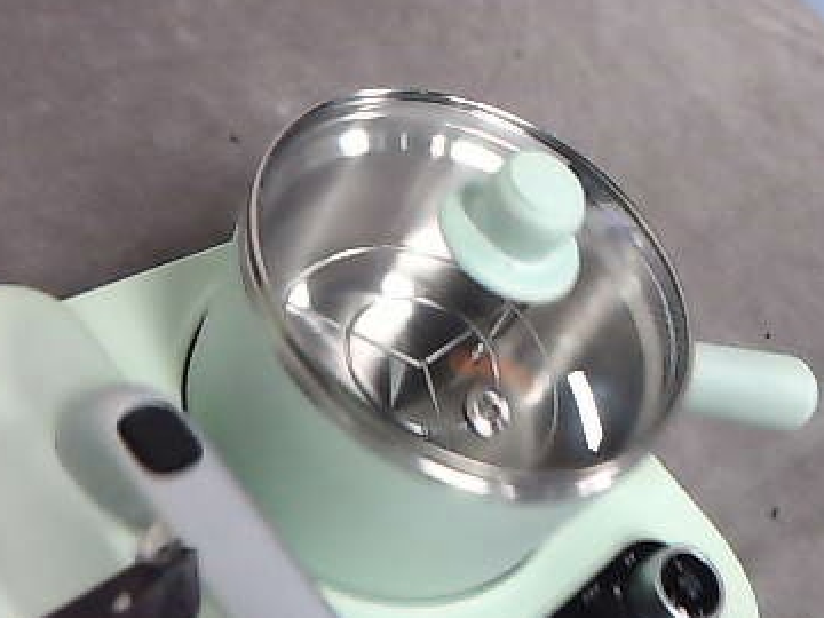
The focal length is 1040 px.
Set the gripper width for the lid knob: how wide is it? 0.043 metres.
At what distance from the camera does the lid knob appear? 0.314 metres.
